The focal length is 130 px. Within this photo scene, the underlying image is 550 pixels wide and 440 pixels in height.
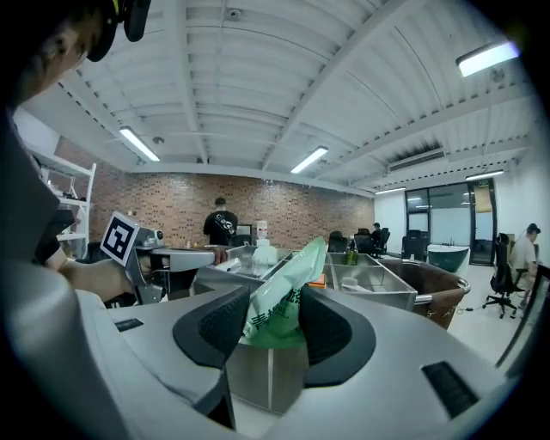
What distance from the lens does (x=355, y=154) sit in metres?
2.916

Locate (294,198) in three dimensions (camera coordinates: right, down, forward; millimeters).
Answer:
(766, -832, 4520)

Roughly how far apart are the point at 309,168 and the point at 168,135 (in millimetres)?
4414

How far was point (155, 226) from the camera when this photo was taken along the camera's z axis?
3076 millimetres

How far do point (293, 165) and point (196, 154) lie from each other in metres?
3.094

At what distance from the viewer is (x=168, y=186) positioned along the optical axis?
322.1 cm

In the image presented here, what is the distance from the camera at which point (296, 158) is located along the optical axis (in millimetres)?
3651

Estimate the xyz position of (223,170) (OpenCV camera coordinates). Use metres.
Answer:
(-1.525, -1.620, 3.755)

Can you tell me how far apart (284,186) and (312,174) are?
134.6 centimetres

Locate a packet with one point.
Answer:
(279,301)

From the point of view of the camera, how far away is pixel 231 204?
12.595 ft

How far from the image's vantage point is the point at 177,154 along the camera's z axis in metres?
3.117

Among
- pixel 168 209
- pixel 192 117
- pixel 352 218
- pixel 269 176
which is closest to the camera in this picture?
pixel 192 117

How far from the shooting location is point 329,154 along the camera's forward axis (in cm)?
327.6

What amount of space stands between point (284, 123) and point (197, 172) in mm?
2873

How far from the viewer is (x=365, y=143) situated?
253.3 centimetres

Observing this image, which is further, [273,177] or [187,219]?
[273,177]

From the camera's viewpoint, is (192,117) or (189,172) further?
(189,172)
